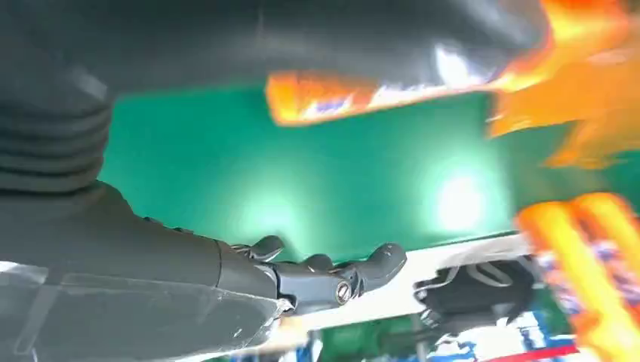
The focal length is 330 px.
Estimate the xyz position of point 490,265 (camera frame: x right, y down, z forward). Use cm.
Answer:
(39.0, 18.8, 74.2)

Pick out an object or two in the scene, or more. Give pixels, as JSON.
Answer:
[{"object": "bottle", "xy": [340, 97]}]

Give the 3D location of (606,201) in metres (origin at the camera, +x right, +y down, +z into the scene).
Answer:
(0.469, 0.030, 0.530)

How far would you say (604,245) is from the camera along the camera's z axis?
1.667 ft

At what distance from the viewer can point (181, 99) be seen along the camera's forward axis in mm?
318

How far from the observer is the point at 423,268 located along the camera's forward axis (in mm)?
738

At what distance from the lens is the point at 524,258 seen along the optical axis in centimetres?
75.0

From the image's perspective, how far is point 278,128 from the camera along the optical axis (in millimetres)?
361

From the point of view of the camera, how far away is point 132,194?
42.9 centimetres

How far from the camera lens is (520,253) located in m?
0.747

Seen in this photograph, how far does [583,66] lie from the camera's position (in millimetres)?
328
